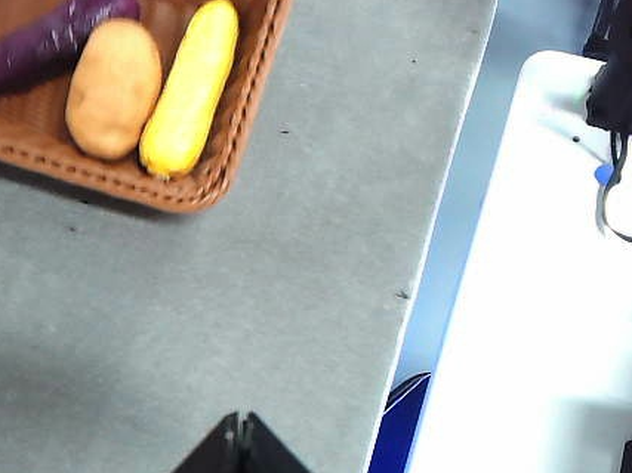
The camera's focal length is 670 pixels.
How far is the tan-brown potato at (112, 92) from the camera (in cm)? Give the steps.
True size ≈ 10.5 cm
Opposite edges: (87, 153), (141, 25)
Size in pixels = √((141 - 87)² + (153 - 25)²) = 139 px
Distance = focal length · true size / size in pixels = 670 · 10.5 / 139 = 50.6 cm
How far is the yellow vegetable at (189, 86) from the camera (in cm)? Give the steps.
True size ≈ 3.9 cm
Opposite edges: (168, 78), (219, 98)
Size in pixels = √((219 - 168)² + (98 - 78)²) = 55 px
Distance = focal length · true size / size in pixels = 670 · 3.9 / 55 = 47.5 cm
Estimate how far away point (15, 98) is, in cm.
52.6
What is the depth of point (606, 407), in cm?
44.3
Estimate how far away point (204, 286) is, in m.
0.49
